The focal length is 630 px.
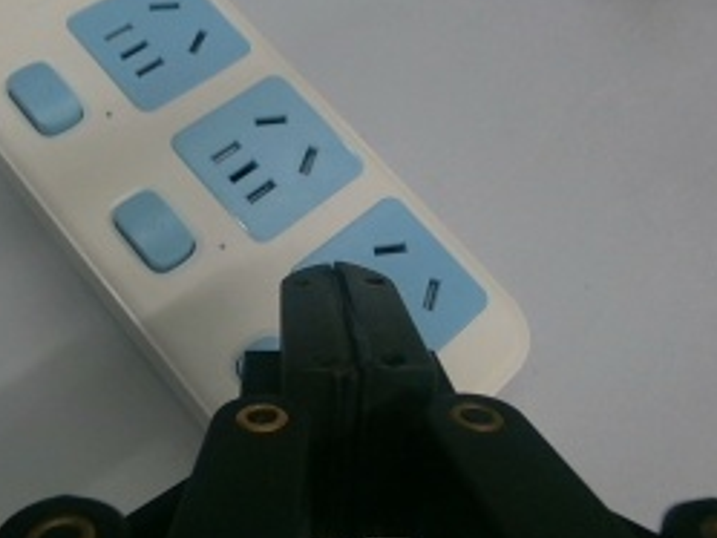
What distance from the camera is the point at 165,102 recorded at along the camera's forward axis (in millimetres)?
143

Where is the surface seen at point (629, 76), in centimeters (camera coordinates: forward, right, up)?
(22.6, 9.0, 6.5)

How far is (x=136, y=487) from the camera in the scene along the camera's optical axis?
0.458ft

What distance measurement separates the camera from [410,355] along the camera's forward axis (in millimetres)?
79

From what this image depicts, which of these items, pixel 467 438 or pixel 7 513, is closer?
pixel 467 438

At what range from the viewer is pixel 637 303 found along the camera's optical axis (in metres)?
0.20

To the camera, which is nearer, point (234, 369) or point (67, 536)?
point (67, 536)

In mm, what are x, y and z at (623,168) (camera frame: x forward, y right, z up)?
(211, 83, 32)

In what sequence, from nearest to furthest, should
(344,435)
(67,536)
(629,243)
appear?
(67,536) < (344,435) < (629,243)

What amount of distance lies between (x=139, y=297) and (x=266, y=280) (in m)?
0.03

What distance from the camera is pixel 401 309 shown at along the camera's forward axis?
90mm

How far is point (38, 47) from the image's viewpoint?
140 mm

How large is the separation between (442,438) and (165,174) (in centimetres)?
9.5

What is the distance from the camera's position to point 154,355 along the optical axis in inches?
5.07

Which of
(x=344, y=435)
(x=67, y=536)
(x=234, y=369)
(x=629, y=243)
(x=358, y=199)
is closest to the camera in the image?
(x=67, y=536)

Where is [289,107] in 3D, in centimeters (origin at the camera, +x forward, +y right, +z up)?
(15.1, -1.7, 3.9)

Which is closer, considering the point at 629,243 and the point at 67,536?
the point at 67,536

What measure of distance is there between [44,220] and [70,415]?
47 mm

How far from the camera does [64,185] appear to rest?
0.13 m

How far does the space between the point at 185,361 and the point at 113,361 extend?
3.4 centimetres

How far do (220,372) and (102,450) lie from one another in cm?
4.1

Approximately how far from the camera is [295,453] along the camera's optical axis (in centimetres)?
6.4

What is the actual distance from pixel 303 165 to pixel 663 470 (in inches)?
4.98
